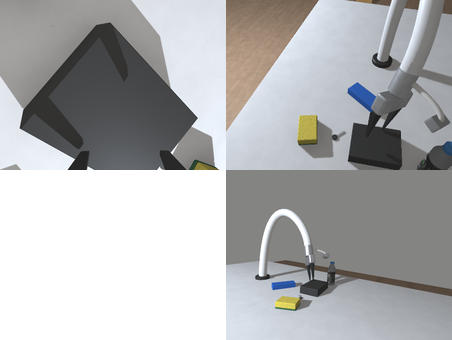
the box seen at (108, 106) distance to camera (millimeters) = 168
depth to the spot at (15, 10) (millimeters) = 160
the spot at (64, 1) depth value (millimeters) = 173
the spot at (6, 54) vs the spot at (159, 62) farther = spot at (159, 62)
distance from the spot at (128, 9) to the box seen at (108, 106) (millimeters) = 106
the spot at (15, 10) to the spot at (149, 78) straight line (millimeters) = 134
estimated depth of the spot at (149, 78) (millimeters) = 177
